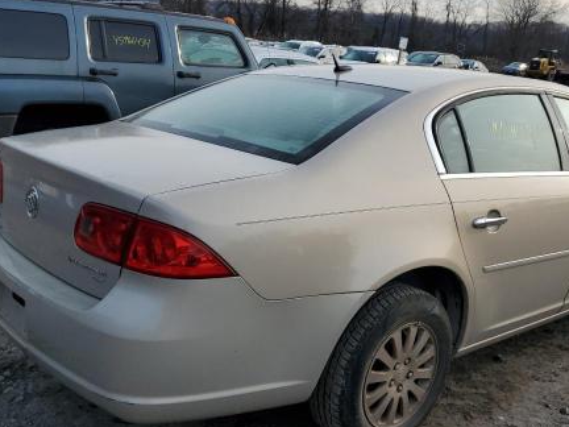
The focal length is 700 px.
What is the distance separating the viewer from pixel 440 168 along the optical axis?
2.93m

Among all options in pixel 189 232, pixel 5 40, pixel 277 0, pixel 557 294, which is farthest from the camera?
pixel 277 0

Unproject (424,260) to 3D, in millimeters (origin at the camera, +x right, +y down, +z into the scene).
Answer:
(556, 185, 2732)

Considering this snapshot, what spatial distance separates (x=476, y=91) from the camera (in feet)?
10.7

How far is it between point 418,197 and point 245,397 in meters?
1.04

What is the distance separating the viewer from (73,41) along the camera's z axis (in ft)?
21.6

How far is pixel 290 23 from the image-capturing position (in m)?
71.2

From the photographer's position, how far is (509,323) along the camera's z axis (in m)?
3.36

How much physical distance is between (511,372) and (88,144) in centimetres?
247

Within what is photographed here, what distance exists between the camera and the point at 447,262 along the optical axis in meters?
2.84

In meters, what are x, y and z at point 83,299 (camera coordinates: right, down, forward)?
(-0.68, 0.29, 2.41)

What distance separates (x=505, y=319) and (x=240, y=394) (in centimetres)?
153

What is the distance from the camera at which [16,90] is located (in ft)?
20.0

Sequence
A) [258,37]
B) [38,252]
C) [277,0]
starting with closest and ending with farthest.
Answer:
[38,252], [258,37], [277,0]

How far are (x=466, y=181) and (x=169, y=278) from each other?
1.44 metres

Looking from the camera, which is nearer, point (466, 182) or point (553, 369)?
point (466, 182)

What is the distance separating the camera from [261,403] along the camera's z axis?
247 cm

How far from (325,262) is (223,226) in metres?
0.42

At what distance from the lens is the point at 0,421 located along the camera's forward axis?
299 centimetres

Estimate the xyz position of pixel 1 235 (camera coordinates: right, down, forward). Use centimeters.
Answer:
(-119, 9, 302)

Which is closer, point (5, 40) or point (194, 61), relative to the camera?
point (5, 40)

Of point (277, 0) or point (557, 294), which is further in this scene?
point (277, 0)

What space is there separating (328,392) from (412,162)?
982 mm
